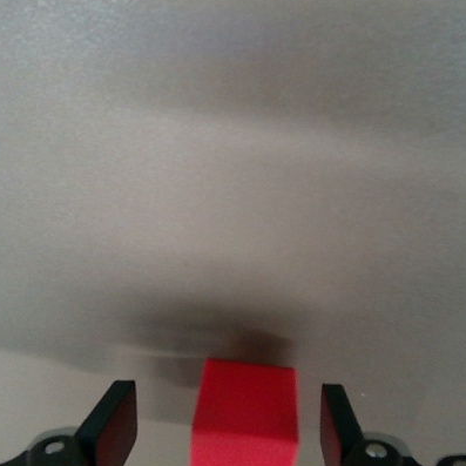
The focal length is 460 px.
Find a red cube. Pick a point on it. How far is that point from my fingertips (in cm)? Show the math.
Where the fingertips would meet: pixel (227, 422), depth ~ 16.4 cm
Red cube: pixel (245, 432), depth ~ 14.0 cm
Forward = object depth - fingertip depth = 14.0 - 16.4 = -2.4 cm
Right of the fingertips ~ 0.7 cm
Down from the fingertips ~ -0.6 cm
Straight-line distance = sqrt(forward**2 + right**2 + down**2) = sqrt((-2.4)**2 + 0.7**2 + (-0.6)**2) = 2.6 cm
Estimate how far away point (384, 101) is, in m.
0.122
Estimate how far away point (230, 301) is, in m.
0.154
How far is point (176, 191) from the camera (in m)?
0.138
